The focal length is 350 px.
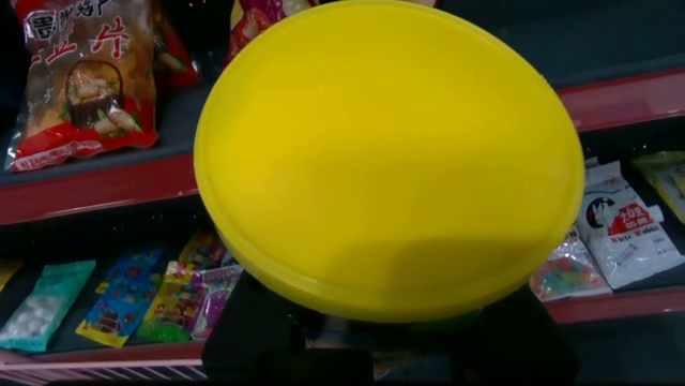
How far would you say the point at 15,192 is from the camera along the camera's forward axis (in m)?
0.374

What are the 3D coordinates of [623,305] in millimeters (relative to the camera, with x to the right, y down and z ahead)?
(468, 174, 583)

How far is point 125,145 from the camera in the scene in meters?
0.366

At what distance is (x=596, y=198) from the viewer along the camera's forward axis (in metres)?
0.646

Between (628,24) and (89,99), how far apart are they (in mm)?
566

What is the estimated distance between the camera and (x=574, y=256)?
1.965 feet

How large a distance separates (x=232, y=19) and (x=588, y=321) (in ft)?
2.397

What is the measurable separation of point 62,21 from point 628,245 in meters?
0.892

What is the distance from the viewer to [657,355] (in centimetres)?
60.6

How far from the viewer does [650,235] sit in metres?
0.603

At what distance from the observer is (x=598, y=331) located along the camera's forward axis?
2.019ft

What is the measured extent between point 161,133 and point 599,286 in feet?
2.275

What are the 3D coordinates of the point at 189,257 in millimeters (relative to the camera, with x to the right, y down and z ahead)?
(-341, 127, 772)

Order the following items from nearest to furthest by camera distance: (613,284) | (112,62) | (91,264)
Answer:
(112,62) < (613,284) < (91,264)

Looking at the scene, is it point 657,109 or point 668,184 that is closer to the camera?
point 657,109

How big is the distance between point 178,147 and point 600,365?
2.531ft

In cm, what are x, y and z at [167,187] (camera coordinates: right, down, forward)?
(-17.9, -1.4, 35.4)

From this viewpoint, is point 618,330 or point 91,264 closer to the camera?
point 618,330

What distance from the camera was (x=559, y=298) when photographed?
0.583 metres

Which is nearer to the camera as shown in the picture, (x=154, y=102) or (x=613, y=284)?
(x=154, y=102)

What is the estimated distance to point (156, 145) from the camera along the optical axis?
0.359 m

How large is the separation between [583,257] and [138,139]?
688mm

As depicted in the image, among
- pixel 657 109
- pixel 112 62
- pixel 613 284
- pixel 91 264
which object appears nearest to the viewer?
pixel 657 109
